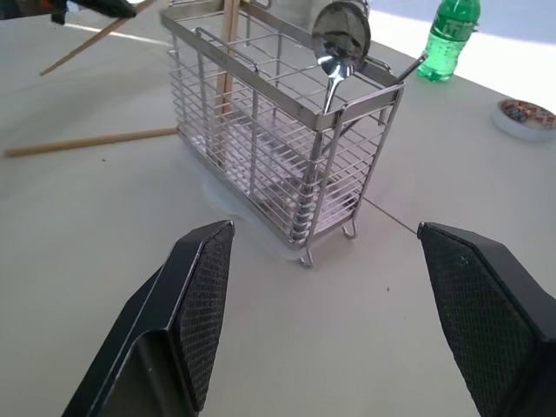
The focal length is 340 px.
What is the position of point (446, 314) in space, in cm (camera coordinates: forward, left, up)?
(8.3, -4.2, -2.6)

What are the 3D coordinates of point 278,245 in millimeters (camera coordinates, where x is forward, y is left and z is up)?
(295, -4, -32)

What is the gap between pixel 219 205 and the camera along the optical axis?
329 millimetres

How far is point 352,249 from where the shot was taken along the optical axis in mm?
306

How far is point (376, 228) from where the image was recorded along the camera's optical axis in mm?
327

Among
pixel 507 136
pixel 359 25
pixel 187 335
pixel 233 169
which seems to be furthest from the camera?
pixel 507 136

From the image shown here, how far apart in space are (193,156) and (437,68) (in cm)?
45.9

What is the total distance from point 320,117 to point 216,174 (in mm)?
177

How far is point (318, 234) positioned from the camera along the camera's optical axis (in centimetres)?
29.7

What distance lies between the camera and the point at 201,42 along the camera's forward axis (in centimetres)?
24.8

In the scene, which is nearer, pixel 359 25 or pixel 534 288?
pixel 534 288

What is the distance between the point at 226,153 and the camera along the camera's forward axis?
13.42 inches

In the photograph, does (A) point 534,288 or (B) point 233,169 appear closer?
(A) point 534,288

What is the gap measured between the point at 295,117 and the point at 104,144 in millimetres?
263

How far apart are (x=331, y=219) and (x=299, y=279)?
0.197 feet

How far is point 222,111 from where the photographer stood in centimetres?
31.2

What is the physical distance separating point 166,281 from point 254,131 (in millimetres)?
198

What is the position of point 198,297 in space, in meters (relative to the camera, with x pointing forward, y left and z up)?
(0.069, 0.015, -0.018)

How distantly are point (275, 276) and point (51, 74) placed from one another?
0.433 metres

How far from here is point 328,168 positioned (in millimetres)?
232

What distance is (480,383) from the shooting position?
69 millimetres

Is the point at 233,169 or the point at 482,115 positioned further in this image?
the point at 482,115

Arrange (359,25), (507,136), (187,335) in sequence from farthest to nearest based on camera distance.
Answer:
(507,136), (359,25), (187,335)
